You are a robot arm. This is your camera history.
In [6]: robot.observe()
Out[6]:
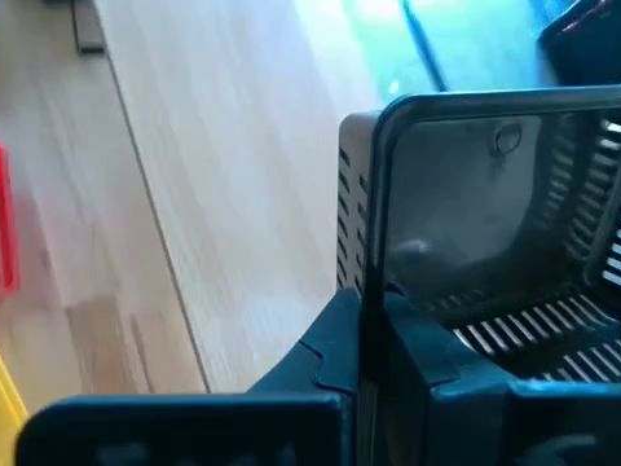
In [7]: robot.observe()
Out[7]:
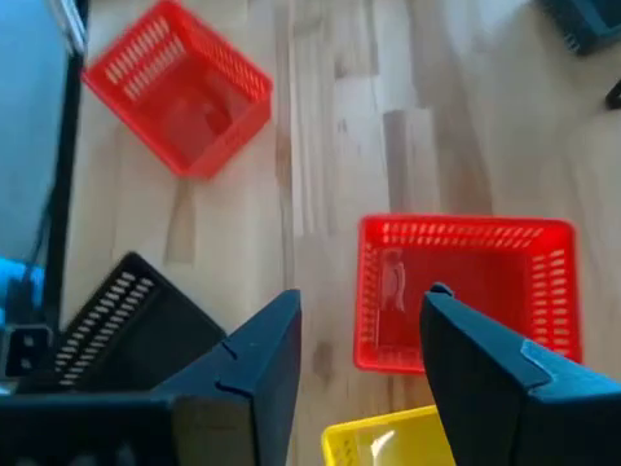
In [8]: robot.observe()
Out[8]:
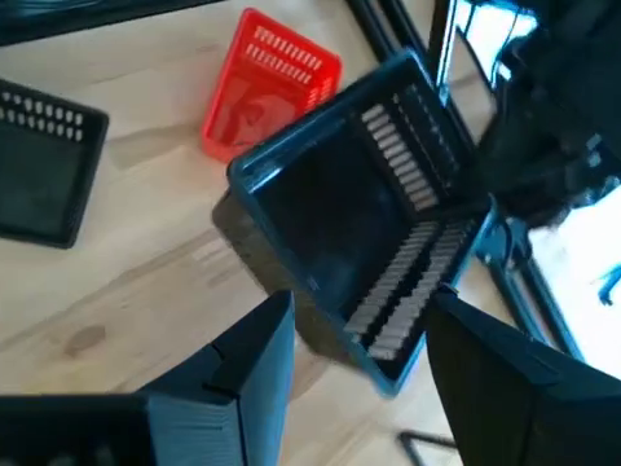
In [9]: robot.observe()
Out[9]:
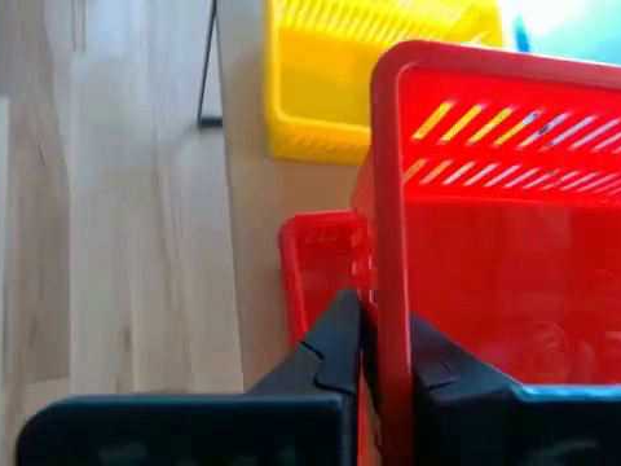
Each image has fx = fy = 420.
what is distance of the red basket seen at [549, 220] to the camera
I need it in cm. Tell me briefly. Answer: Estimated at 16.3 cm.
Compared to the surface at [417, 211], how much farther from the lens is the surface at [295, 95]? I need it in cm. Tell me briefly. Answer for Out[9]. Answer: Looks like 11.8 cm.
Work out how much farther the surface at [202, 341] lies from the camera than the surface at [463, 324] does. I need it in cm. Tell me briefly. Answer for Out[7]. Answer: About 28.7 cm further away.
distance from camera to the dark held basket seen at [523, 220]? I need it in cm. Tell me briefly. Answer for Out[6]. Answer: Depth: 16.5 cm.
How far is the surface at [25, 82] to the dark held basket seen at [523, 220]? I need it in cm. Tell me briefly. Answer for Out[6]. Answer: Estimated: 41.9 cm.
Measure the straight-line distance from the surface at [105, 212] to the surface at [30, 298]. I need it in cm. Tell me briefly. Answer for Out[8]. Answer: Around 8.8 cm, point to point.
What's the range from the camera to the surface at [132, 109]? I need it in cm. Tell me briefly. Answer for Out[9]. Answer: 38.4 cm or so.
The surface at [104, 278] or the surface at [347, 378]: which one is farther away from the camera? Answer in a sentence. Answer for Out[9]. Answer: The surface at [104, 278] is further away.
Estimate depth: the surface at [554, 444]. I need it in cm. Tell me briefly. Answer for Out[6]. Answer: Looks like 3.5 cm.
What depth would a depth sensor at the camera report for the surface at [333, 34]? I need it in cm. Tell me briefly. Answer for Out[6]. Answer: Around 34.9 cm.
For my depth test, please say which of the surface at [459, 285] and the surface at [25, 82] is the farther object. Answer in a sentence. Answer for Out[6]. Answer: The farther one is the surface at [25, 82].
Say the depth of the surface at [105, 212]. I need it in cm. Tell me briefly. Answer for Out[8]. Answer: About 36.7 cm from the camera.
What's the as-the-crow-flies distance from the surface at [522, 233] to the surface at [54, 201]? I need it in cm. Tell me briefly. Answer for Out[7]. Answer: Around 43.3 cm.
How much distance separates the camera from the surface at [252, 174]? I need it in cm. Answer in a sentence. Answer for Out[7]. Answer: The depth is 39.7 cm.
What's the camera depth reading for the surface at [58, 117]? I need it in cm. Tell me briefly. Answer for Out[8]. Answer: Looks like 33.5 cm.
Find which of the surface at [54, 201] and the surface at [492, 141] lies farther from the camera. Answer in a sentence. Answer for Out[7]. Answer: My answer is the surface at [54, 201].
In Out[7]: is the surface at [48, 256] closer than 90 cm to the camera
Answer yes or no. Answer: yes
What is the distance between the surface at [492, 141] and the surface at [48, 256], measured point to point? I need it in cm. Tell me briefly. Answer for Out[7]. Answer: 43.2 cm
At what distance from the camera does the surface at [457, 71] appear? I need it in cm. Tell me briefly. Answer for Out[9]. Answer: Roughly 8.6 cm from the viewpoint.
